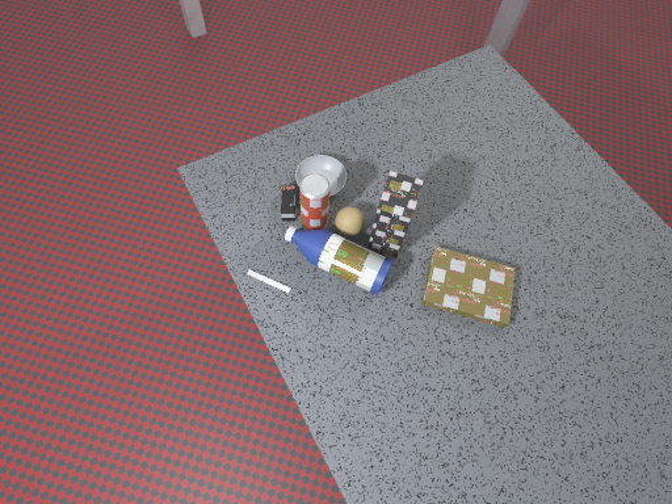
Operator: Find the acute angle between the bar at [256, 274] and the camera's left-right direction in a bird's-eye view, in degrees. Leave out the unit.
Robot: 25
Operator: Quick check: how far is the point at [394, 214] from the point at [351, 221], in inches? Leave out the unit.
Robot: 4.9
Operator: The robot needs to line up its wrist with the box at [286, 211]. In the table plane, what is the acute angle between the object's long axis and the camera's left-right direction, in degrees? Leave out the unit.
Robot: 87
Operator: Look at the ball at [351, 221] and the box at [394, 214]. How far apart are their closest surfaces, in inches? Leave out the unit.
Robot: 0.8
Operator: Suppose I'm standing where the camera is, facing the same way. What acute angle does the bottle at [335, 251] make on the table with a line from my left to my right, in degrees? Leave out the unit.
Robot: 27
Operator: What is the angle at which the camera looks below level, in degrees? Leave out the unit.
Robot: 64
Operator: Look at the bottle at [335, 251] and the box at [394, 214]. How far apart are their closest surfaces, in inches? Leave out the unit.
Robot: 0.7
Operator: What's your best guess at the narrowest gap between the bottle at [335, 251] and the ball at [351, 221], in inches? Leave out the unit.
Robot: 0.7
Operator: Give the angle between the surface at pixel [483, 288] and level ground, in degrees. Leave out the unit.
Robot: 0
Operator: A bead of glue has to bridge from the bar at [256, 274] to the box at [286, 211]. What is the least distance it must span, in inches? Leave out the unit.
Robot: 4.7
